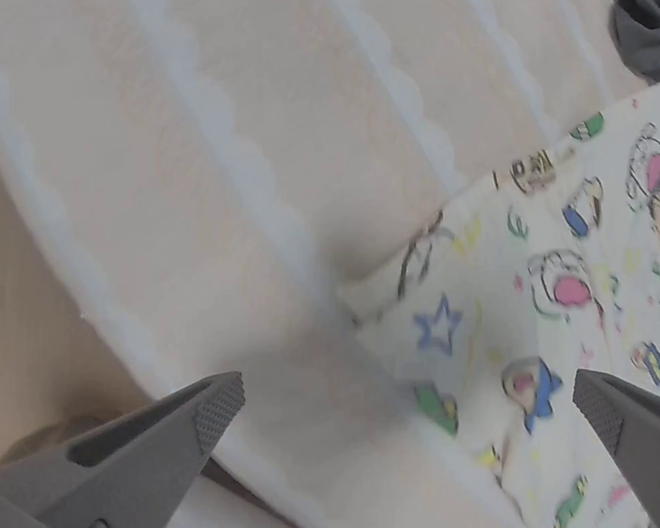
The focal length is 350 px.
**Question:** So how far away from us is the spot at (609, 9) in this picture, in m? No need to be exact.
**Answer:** I'd say 0.17 m.

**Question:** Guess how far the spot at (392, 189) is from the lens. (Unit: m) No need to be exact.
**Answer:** 0.14 m, roughly.

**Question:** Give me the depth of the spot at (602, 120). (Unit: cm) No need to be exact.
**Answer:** Maybe 16 cm.

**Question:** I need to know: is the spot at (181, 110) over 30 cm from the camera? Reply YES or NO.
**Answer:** NO.

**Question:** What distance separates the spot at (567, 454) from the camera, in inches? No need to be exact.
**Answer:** Roughly 7 in.

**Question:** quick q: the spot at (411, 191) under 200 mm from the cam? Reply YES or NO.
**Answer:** YES.

